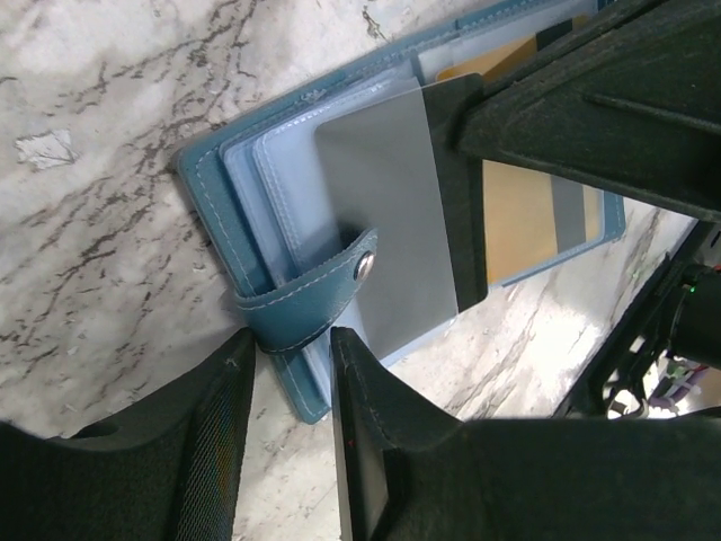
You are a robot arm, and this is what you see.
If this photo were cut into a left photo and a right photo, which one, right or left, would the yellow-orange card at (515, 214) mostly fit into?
right
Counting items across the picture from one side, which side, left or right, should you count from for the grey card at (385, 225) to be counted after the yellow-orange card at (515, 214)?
right
